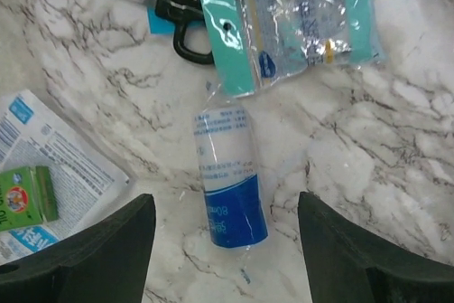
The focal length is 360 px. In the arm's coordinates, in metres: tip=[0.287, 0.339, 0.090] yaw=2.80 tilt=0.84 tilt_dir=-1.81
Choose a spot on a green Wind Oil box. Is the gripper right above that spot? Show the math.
Green Wind Oil box: pixel (15, 198)
Spot straight below the gripper: (237, 187)
Offset right in the picture ≈ -0.131 m
Offset up in the picture ≈ -0.007 m
Picture right, in the arm's axes = (cos(yaw), sin(yaw)) = (cos(2.80), sin(2.80)) = (-0.942, 0.335)
Picture up, in the arm's axes = (-sin(yaw), cos(yaw)) = (-0.335, -0.942)
Move = offset right * picture right + offset up * picture up = -0.131 * (-0.942, 0.335) + (-0.007) * (-0.335, -0.942) = (0.126, -0.037) m
Goal = tip + move = (0.287, 0.339) + (0.126, -0.037) = (0.413, 0.302) m
Length of the move = sqrt(0.126^2 + (-0.037)^2) = 0.131 m
Lined up (within 0.02 m)? 0.131 >= 0.02, so no
